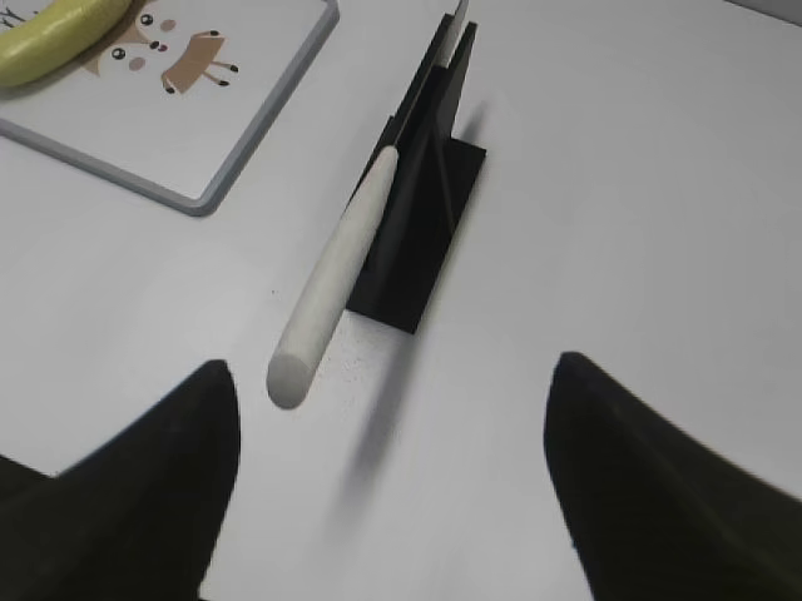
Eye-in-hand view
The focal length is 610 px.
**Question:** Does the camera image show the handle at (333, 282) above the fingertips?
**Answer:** Yes.

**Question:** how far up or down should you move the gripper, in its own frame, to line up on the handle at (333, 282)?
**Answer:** 3.4 centimetres down.

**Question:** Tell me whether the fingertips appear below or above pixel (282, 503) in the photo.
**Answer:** Above.

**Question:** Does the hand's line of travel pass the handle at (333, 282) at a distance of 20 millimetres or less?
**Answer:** No.

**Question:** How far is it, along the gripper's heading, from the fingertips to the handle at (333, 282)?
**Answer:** 13.3 centimetres.

